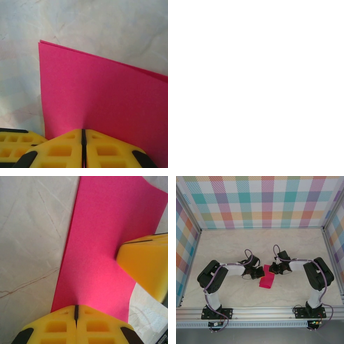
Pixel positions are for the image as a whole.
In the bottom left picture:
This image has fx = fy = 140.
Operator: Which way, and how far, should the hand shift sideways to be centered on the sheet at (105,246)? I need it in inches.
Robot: right 0.8 inches
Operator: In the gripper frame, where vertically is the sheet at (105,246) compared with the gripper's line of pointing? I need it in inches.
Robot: up 1.6 inches
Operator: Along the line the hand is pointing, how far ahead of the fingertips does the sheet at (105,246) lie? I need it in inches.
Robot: about 0.8 inches
